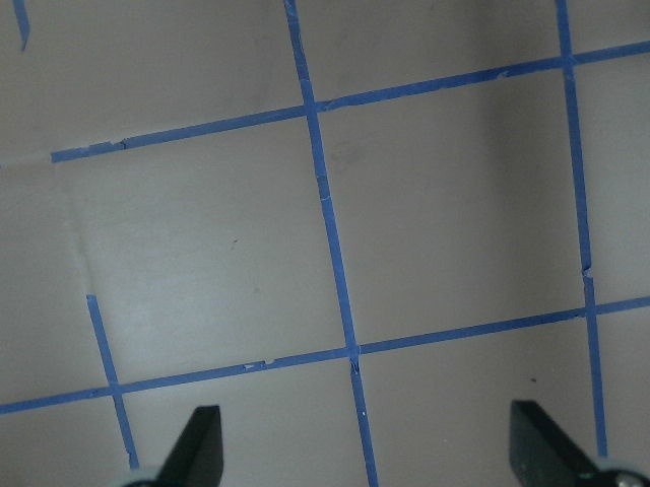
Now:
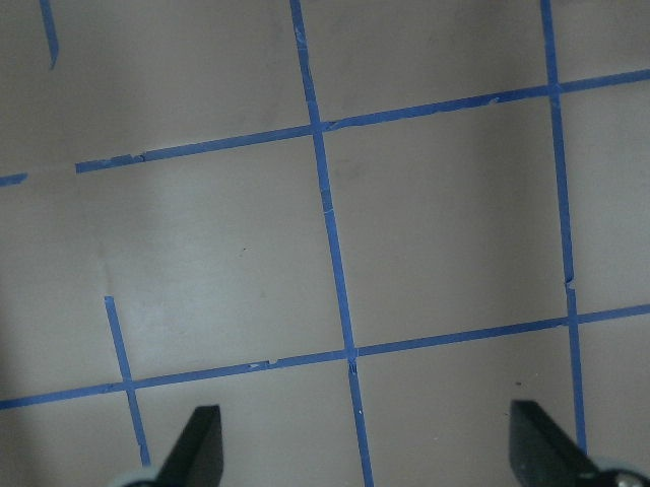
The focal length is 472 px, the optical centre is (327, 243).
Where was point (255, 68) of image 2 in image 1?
[242, 44]
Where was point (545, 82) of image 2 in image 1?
[558, 53]
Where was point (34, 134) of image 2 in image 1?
[5, 121]
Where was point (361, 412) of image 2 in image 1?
[364, 414]
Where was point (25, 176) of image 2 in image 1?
[0, 166]
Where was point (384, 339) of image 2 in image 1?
[388, 335]
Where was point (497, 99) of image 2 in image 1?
[506, 73]
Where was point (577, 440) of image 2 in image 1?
[594, 440]
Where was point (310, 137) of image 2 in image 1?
[304, 118]
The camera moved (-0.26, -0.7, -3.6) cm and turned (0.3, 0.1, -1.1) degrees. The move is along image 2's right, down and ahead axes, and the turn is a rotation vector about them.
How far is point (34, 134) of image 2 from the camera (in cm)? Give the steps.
Same point in image 1: (5, 121)
Lens distortion: small
Corrected for the turn = (5, 121) rotated by (-0.3, -0.1, 1.1) degrees = (7, 117)
Parallax in x = 7 - 34 = -27 px
Pixels from centre = 7 - 327 = -320 px
Depth = (focal length * move right - pixels from centre * move ahead) / parallax = (472 * (-0.26) - (-320) * (-3.6)) / (-27) = (-122.72 - 1152) / (-27) = -1274.72 / (-27) = 47.2 cm
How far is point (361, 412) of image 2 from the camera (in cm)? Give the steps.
Same point in image 1: (364, 414)
Lens distortion: small
Corrected for the turn = (364, 414) rotated by (-0.3, -0.1, 1.1) degrees = (360, 417)
Parallax in y = 417 - 412 = 5 px, too small to triangulate
Depth ~ 52.1 cm
